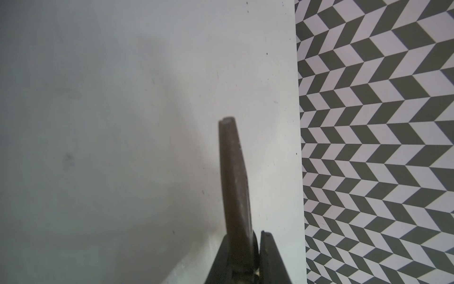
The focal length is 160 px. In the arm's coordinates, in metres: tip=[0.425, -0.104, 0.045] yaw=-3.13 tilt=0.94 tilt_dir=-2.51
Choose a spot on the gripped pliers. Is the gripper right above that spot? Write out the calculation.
Gripped pliers: pixel (233, 172)
Spot straight below the gripper: (209, 222)
Offset right in the picture ≈ -0.028 m (as if seen from straight overhead; perspective puts the point's pixel right of the landing spot)
Offset up in the picture ≈ 0.040 m
Picture right, in the arm's axes = (cos(yaw), sin(yaw)) = (cos(-3.13), sin(-3.13)) = (-1.000, -0.012)
Picture up, in the arm's axes = (-sin(yaw), cos(yaw)) = (0.012, -1.000)
Move = offset right · picture right + offset up · picture up = -0.028 · (-1.000, -0.012) + 0.040 · (0.012, -1.000) = (0.028, -0.040) m
Target = tip + move = (0.425, -0.104) + (0.028, -0.040) = (0.453, -0.144) m
Length of the move = √(0.028² + (-0.040)²) = 0.049 m
Lined up (within 0.02 m)? 0.049 ≥ 0.02, so no
